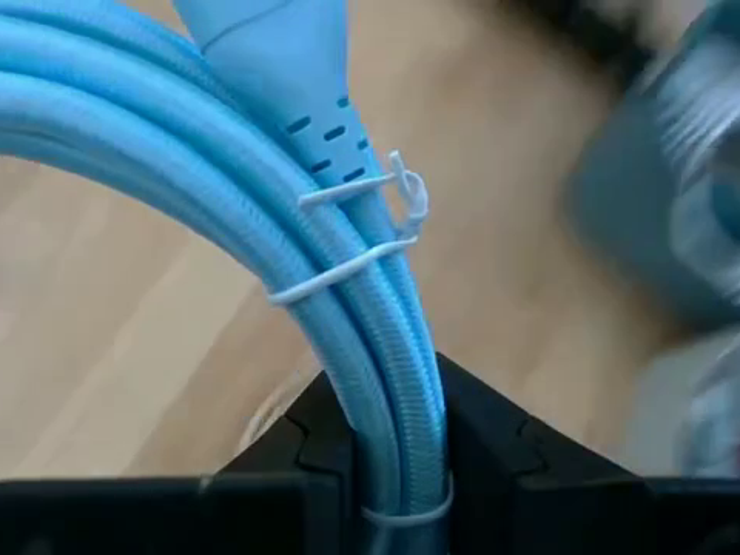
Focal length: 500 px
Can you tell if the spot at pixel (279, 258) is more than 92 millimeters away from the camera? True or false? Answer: False.
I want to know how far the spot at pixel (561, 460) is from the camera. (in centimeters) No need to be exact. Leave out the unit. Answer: 6
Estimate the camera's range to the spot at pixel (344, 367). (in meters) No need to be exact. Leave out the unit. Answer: 0.07
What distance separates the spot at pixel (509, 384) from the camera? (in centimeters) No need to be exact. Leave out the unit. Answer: 33
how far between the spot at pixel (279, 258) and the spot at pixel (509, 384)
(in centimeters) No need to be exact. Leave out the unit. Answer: 29
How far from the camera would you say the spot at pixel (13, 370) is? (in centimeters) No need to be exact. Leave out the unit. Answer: 25
